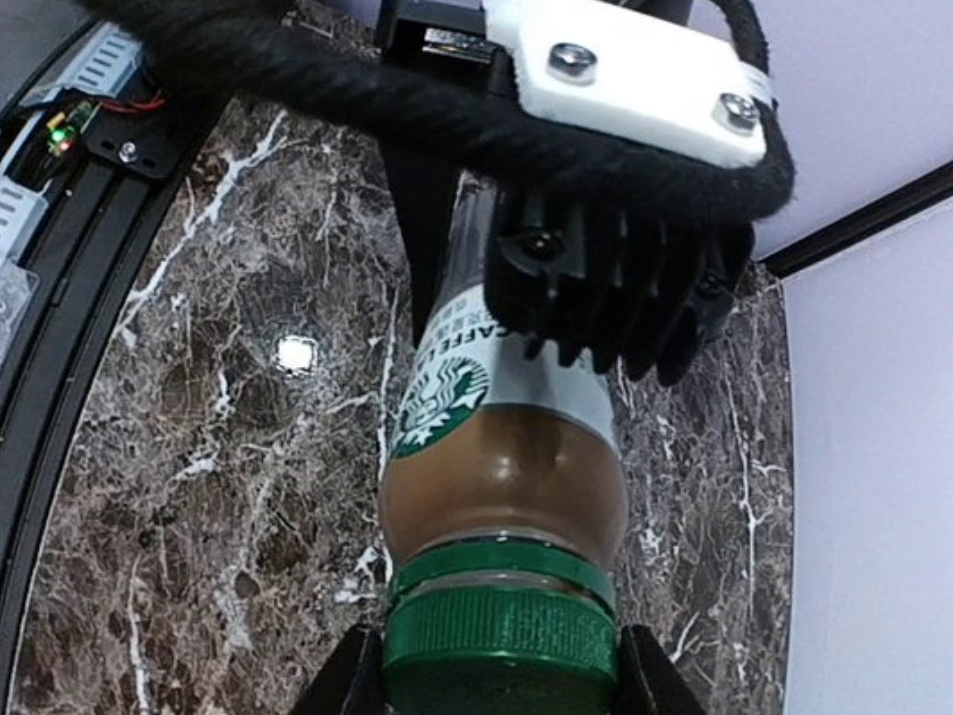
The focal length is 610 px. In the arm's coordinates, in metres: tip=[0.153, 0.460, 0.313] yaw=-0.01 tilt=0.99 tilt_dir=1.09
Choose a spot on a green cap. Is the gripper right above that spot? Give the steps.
Green cap: pixel (500, 651)
Going straight down, the gripper lands at: (499, 655)
Offset right in the image: about -0.009 m
Offset up in the image: about 0.003 m
Image right, in the arm's axes = (cos(yaw), sin(yaw)) = (cos(-0.01), sin(-0.01)) = (1.000, -0.010)
Image up, in the arm's axes = (-sin(yaw), cos(yaw)) = (0.010, 1.000)
Move = offset right * image right + offset up * image up = -0.009 * (1.000, -0.010) + 0.003 * (0.010, 1.000) = (-0.009, 0.003) m
Goal = tip + move = (0.153, 0.460) + (-0.009, 0.003) = (0.144, 0.463) m
Length of the move = sqrt((-0.009)^2 + 0.003^2) = 0.009 m
Lined up (within 0.02 m)? 0.009 < 0.02, so yes
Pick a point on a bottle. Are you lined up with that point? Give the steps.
Bottle: pixel (504, 484)
Going straight down, the gripper lands at: (499, 655)
Offset right in the image: about -0.002 m
Offset up in the image: about 0.029 m
Image right, in the arm's axes = (cos(yaw), sin(yaw)) = (cos(-0.01), sin(-0.01)) = (1.000, -0.010)
Image up, in the arm's axes = (-sin(yaw), cos(yaw)) = (0.010, 1.000)
Move = offset right * image right + offset up * image up = -0.002 * (1.000, -0.010) + 0.029 * (0.010, 1.000) = (-0.002, 0.029) m
Goal = tip + move = (0.153, 0.460) + (-0.002, 0.029) = (0.151, 0.489) m
Length of the move = sqrt((-0.002)^2 + 0.029^2) = 0.029 m
Lined up (within 0.02 m)? 0.029 >= 0.02, so no
